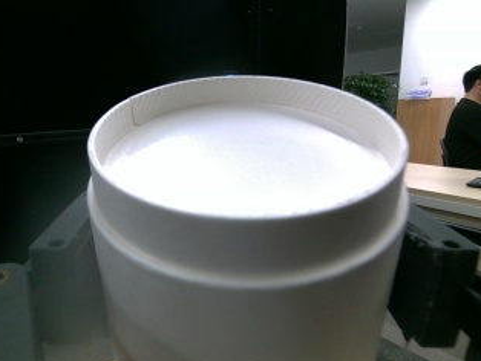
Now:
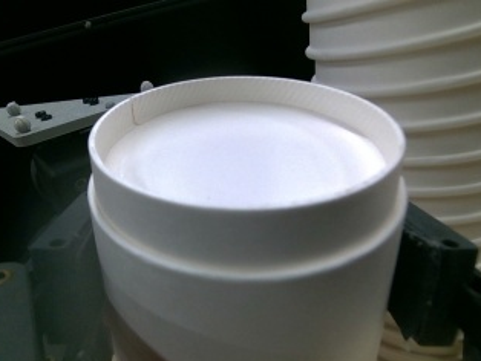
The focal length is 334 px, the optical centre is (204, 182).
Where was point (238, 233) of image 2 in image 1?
moved
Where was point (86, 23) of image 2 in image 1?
[18, 137]
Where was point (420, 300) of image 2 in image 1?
on the gripper
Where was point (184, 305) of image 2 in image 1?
moved
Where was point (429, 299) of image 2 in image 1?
on the gripper
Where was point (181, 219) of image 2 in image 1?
moved
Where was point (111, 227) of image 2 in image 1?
moved
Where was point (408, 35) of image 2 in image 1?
out of view
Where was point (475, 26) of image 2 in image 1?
out of view
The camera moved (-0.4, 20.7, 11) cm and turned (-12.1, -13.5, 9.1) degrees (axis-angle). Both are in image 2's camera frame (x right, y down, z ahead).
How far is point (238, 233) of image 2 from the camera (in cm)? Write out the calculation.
Same point in image 1: it moved, so can't triangulate
Depth ≈ 5.3 cm
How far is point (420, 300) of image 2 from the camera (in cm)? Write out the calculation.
Same point in image 1: it moves with the camera, so can't triangulate
Depth ≈ 7.3 cm
